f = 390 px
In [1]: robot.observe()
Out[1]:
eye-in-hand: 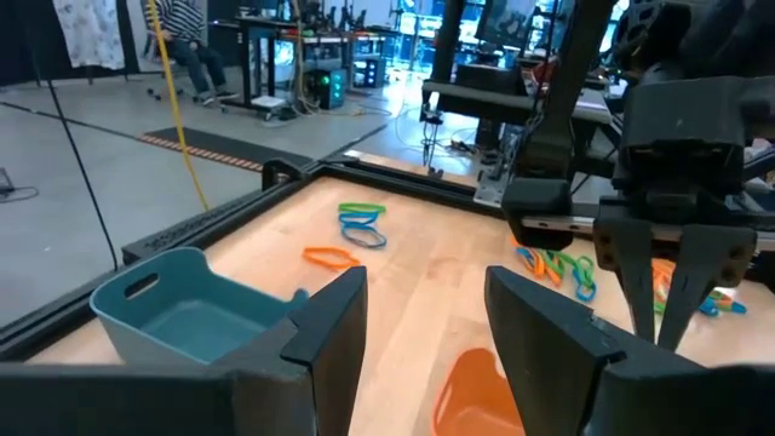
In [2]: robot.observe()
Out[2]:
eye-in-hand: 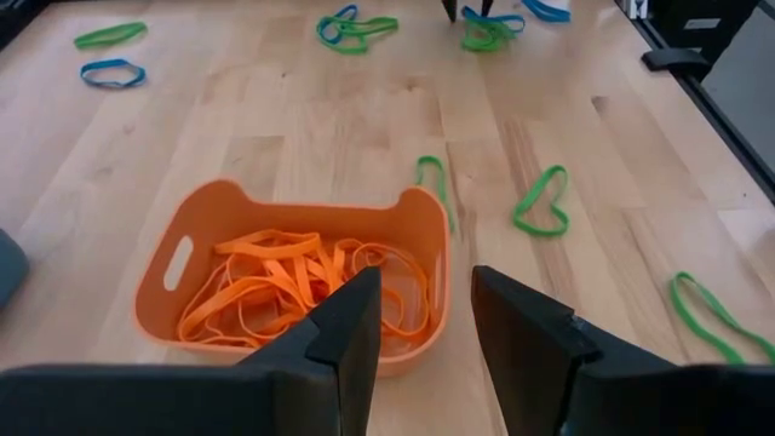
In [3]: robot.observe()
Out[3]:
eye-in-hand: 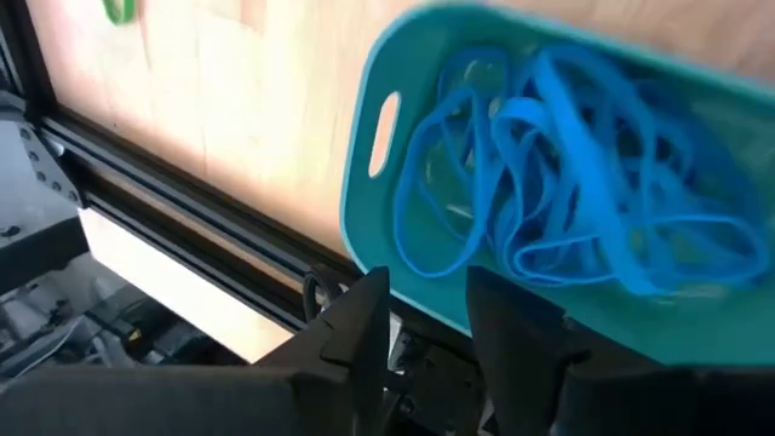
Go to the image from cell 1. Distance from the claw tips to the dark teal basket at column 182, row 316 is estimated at 0.332 meters.
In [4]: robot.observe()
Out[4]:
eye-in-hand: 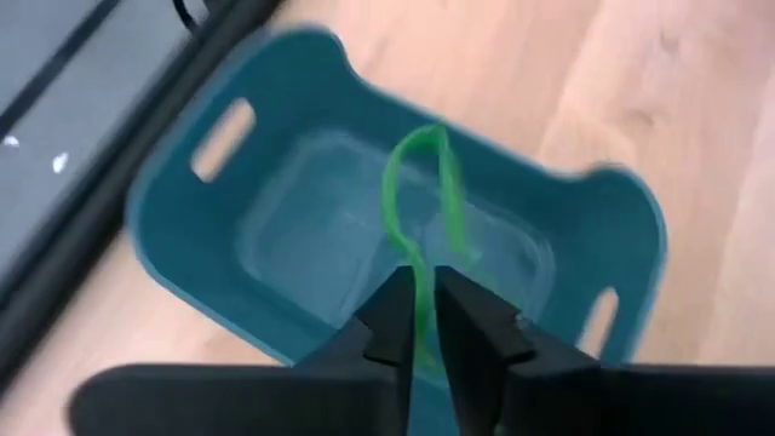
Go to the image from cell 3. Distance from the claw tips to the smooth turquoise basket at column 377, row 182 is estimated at 0.059 meters.
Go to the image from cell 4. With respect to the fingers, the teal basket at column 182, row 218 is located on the left.
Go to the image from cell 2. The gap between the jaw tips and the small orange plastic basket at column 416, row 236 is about 0.134 meters.
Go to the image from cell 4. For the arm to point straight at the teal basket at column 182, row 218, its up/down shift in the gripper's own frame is 0.010 meters up.
